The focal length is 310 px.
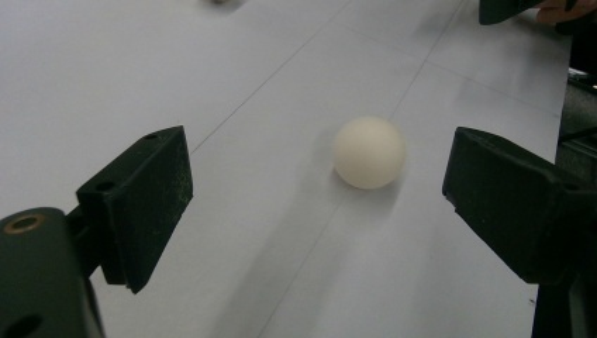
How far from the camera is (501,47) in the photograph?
0.906ft

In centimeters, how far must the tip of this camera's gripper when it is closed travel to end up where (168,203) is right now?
4.9

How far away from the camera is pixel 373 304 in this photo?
0.145m

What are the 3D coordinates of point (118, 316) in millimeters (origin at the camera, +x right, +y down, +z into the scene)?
(-79, 65, 134)

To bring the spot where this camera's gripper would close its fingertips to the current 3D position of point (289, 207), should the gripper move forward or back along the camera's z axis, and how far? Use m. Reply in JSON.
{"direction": "forward", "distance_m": 0.063}

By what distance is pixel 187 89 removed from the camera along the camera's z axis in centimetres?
21.5

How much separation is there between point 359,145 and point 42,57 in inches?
9.42

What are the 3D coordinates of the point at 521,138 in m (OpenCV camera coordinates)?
(0.158, -0.021, 0.214)

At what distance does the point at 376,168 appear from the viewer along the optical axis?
15.8 cm

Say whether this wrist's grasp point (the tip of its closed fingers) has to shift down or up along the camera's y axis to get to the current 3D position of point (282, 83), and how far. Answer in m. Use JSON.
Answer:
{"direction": "up", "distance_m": 0.058}

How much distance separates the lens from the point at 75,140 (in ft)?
0.605

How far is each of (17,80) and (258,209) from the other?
0.193 meters

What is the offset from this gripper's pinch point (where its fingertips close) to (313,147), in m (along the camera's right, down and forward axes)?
(0.005, -0.009, 0.088)

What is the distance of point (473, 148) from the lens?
0.086 metres

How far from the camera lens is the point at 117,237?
65 mm

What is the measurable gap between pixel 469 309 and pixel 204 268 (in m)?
0.131

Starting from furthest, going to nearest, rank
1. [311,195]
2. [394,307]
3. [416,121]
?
[416,121] > [311,195] > [394,307]

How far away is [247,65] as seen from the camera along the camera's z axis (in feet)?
0.768

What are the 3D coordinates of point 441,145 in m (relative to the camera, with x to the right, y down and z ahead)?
(0.096, -0.016, 0.205)

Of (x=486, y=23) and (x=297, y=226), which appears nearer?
(x=297, y=226)

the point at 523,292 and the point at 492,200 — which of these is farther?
the point at 523,292

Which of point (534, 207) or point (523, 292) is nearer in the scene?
point (534, 207)

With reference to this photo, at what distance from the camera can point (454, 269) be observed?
0.158 m

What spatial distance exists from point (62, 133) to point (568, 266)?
241 millimetres

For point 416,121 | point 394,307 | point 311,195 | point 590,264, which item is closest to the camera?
point 590,264

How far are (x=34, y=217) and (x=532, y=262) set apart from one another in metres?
0.110
